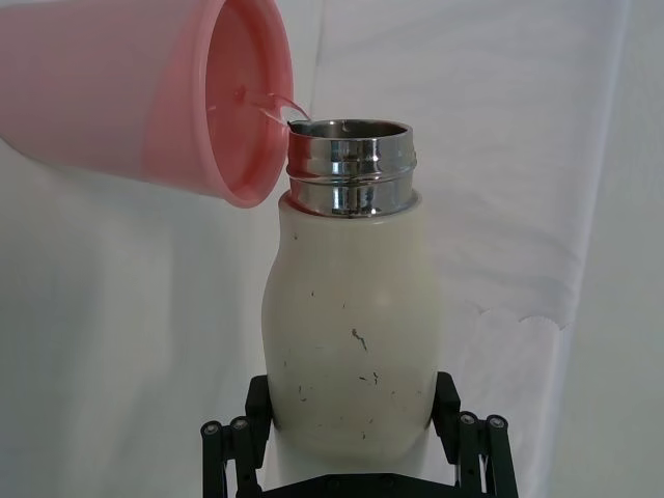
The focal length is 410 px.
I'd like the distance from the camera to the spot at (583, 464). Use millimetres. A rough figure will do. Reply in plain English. The spot at (583, 464) appears at a camera distance of 433 millimeters.
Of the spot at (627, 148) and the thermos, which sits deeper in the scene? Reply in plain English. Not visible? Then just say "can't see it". Between the spot at (627, 148) and the thermos, the greater distance from the camera belongs to the spot at (627, 148).
